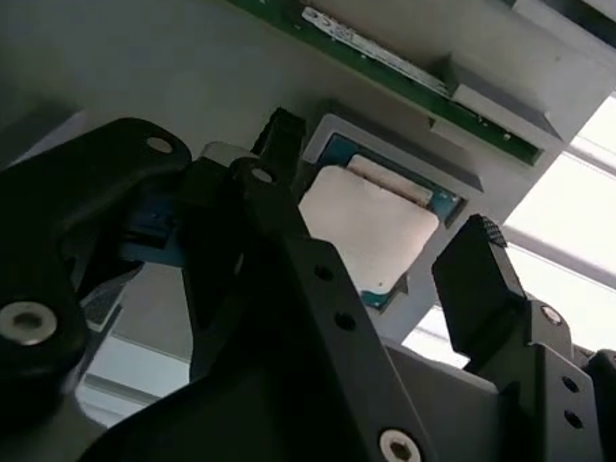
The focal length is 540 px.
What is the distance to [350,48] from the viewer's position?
0.139 metres

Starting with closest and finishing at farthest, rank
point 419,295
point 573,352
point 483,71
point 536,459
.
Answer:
point 536,459
point 573,352
point 483,71
point 419,295

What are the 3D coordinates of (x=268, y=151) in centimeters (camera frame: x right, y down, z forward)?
(-0.9, -2.0, 13.3)

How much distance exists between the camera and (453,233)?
0.186 metres

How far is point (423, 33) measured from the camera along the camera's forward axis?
0.153m

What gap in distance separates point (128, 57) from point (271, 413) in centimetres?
13.1

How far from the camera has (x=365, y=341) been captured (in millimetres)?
79

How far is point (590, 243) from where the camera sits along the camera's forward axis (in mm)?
194

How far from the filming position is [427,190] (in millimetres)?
167

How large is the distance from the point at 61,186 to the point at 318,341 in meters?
0.048

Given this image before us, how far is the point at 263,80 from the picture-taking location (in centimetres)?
16.6

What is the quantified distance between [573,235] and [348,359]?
15.2 cm

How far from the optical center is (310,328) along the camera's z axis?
0.253ft

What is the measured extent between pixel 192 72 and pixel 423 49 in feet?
0.232

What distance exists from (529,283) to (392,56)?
111 mm

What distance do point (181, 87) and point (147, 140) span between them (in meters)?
0.067

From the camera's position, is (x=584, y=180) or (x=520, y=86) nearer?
(x=520, y=86)

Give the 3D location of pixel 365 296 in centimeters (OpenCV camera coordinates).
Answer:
(2.1, 2.4, 19.3)

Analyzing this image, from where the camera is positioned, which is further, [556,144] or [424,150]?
[424,150]

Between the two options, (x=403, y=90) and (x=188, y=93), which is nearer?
(x=403, y=90)

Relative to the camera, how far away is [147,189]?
0.336ft

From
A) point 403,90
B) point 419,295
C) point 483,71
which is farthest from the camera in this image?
point 419,295

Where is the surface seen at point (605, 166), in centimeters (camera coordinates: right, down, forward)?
(10.2, -2.2, 17.7)
